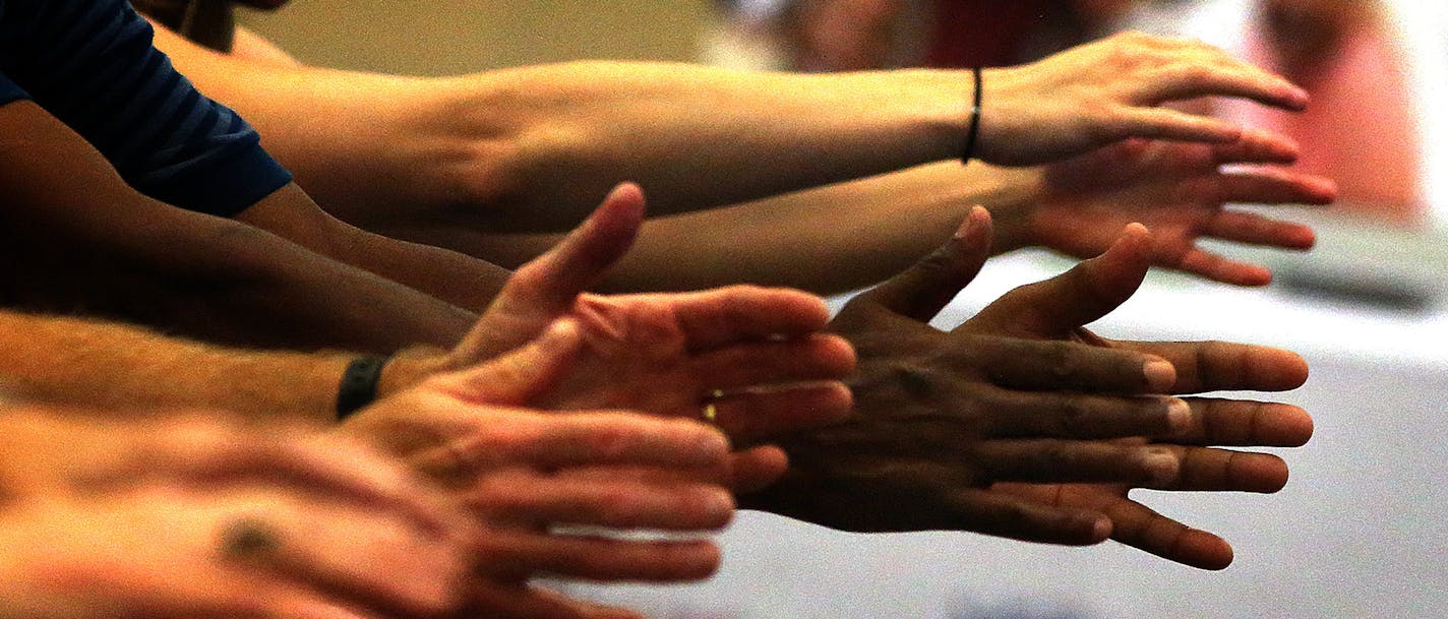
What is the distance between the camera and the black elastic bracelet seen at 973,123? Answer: 1.092 m
